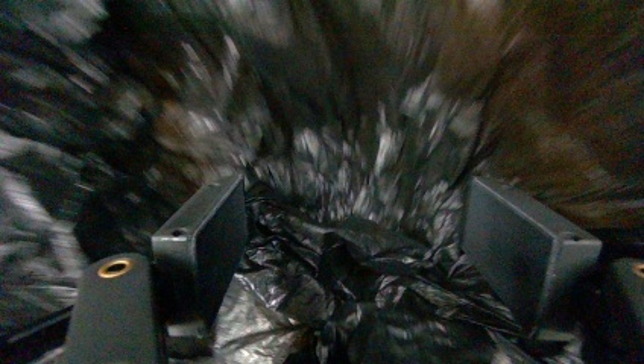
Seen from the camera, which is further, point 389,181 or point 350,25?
point 389,181

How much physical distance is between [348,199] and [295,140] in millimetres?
32

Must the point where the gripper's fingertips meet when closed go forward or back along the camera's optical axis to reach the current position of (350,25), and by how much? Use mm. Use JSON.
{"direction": "back", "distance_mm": 27}

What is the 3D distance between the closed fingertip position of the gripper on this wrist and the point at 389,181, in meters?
0.02

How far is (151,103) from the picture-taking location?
4.33 inches

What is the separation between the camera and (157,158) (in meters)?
0.12

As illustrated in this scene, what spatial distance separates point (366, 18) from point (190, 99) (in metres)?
0.07

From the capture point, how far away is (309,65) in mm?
100

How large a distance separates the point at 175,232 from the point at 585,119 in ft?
0.36

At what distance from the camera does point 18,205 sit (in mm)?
88

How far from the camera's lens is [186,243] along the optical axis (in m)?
0.07

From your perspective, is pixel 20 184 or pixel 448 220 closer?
pixel 20 184

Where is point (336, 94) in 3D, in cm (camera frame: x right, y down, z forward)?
(0.5, -2.9, 11.0)

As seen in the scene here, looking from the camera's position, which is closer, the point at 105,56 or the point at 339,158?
the point at 105,56

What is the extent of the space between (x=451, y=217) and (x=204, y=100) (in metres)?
0.09

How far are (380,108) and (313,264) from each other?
0.07 m

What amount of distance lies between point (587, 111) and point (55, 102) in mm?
146

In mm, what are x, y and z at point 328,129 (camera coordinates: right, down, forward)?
(3, -19, 123)

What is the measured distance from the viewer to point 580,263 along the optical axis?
6.5 cm

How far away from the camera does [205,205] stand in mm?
81

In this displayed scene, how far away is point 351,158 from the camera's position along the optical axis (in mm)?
127

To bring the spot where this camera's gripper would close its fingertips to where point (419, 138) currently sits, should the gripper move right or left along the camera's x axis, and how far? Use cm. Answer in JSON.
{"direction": "right", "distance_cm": 2.5}

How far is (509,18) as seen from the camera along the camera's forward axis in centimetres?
8.1

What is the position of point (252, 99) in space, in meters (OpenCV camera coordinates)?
(-0.024, -0.029, 0.115)

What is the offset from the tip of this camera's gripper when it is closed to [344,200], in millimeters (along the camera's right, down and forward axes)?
(0, 1, 24)
